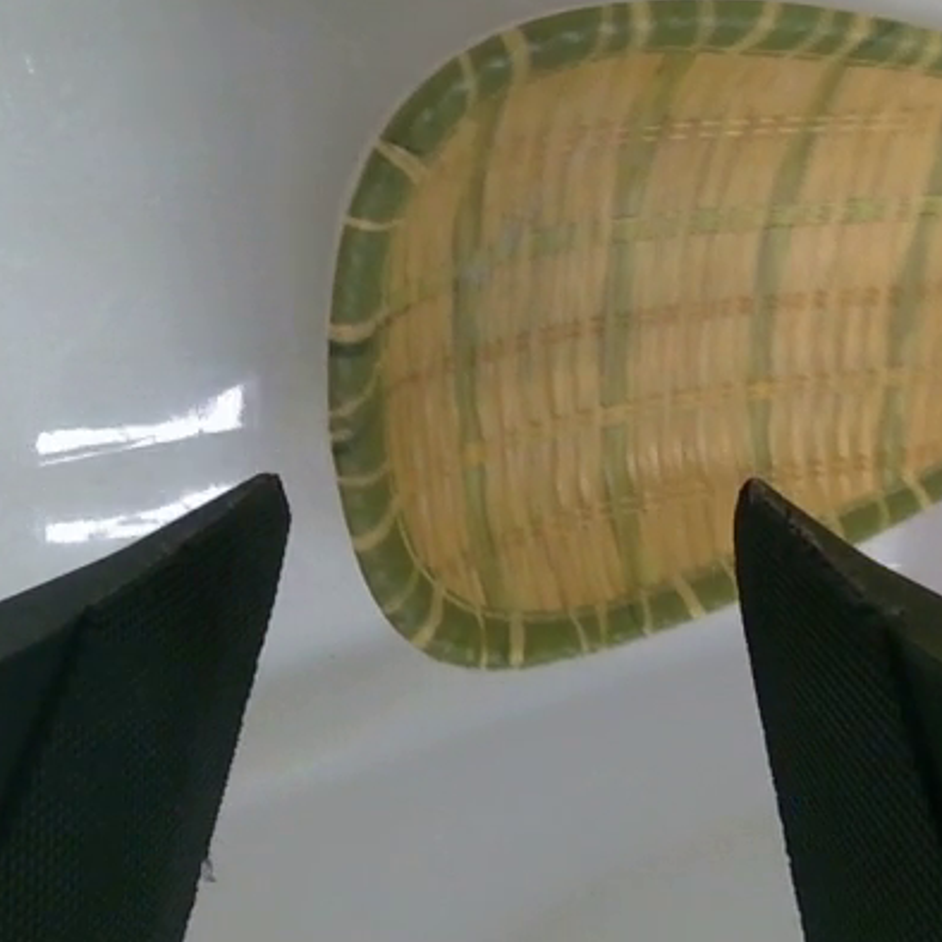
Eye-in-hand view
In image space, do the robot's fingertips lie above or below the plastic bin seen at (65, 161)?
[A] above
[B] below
B
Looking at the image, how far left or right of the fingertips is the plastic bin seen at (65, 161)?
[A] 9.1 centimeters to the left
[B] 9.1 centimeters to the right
A
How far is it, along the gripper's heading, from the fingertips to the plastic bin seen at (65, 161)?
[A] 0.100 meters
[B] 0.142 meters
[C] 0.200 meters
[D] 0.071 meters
D
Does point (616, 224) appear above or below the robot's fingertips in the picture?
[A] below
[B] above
B
